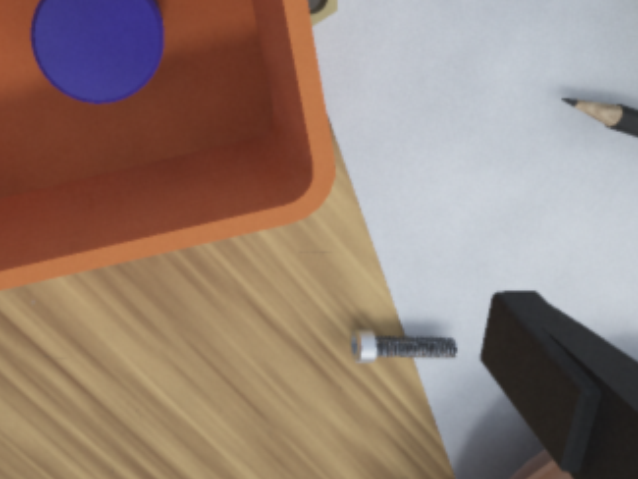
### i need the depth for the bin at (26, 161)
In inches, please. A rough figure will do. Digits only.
8

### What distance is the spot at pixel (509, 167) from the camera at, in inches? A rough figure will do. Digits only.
10

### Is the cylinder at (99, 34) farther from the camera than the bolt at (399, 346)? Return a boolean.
False

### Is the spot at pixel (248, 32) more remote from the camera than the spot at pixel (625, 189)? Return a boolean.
False

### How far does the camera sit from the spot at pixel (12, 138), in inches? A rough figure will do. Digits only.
8

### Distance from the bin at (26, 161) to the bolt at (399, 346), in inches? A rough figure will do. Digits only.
6

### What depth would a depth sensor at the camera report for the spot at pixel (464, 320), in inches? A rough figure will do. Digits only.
11

